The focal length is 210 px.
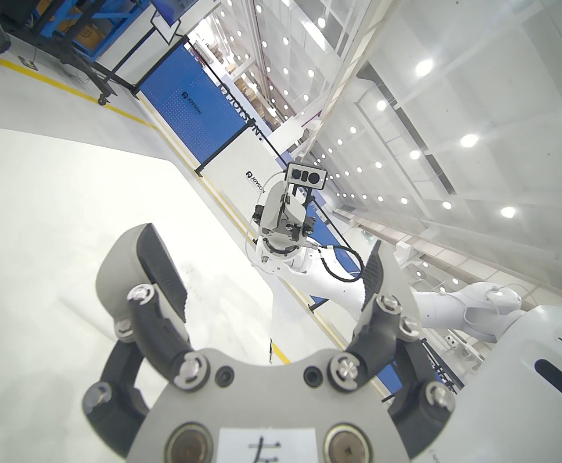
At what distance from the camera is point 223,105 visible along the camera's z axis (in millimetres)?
2895

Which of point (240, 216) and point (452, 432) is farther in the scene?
point (240, 216)

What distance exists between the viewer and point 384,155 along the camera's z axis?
548.2cm

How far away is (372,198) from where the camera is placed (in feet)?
23.58

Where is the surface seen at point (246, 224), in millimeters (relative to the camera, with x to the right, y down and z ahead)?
(-425, -109, 3339)

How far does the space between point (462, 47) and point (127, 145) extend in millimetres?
4640

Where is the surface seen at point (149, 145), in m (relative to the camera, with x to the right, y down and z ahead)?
(-1.406, -0.974, 2.322)

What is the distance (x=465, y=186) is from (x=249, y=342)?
5.65 m

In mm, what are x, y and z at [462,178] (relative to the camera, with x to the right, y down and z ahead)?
(3898, -1083, 4124)

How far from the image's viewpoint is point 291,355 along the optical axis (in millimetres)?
2106

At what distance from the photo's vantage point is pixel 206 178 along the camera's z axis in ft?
10.60

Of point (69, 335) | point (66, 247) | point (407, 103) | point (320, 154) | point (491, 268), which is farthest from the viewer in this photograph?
point (320, 154)

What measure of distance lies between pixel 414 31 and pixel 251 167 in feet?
11.30

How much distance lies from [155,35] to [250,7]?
4195mm

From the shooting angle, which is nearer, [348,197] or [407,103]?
[407,103]

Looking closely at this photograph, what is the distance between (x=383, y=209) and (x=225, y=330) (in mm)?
7753

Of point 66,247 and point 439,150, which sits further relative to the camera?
point 439,150

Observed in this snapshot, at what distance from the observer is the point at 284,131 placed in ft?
18.96

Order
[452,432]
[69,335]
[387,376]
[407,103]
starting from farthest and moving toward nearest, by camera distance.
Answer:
[407,103] > [387,376] > [452,432] > [69,335]

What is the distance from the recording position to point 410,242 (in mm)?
6156

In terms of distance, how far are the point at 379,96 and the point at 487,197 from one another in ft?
10.11

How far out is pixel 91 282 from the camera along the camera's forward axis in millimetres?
243

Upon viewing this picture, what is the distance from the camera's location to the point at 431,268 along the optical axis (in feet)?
19.34
